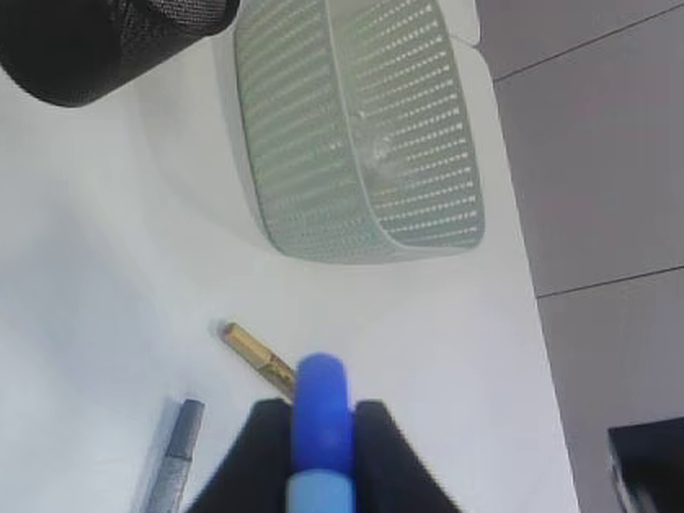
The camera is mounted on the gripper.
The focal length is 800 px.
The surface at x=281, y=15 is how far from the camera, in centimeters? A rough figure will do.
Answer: About 50 cm from the camera.
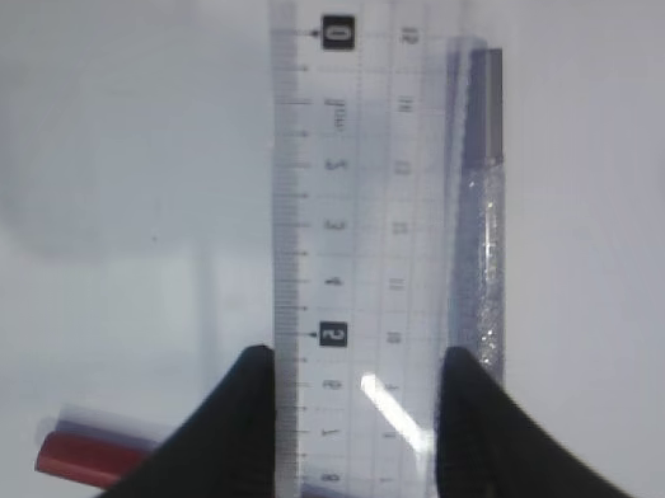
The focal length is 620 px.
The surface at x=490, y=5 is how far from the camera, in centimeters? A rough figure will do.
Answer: About 18 cm from the camera.
